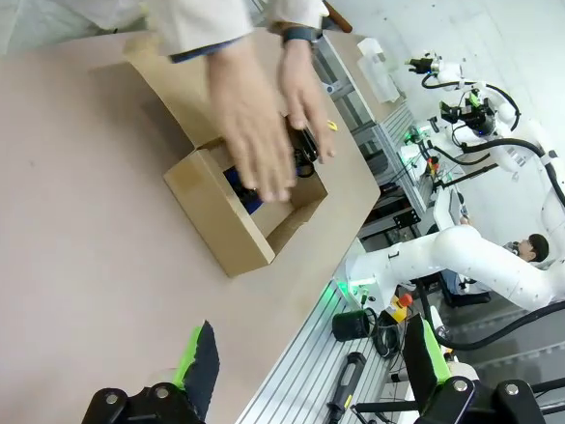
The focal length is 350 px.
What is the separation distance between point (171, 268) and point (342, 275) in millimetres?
650

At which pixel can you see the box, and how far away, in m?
(221, 213), 0.462 m

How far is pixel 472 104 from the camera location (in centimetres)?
81.9

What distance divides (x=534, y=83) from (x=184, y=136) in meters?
3.284

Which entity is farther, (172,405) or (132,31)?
(132,31)

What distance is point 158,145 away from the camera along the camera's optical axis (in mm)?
497

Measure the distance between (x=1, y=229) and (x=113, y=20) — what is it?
41.9 cm

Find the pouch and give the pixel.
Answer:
[238,184]

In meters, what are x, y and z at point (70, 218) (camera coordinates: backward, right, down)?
(-0.361, -0.250, 0.006)

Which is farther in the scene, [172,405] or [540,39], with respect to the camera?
[540,39]

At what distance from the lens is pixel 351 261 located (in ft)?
3.396

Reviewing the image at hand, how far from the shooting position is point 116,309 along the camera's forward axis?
0.370 meters

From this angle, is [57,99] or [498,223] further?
[498,223]

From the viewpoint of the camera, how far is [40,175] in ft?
1.132

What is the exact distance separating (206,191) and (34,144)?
0.776 feet

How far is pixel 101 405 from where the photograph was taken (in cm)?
9.3

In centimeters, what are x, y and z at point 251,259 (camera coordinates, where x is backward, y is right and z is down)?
(-47.3, -4.2, 6.4)

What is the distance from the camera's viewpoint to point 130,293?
1.285 ft

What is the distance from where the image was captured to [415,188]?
6.289ft
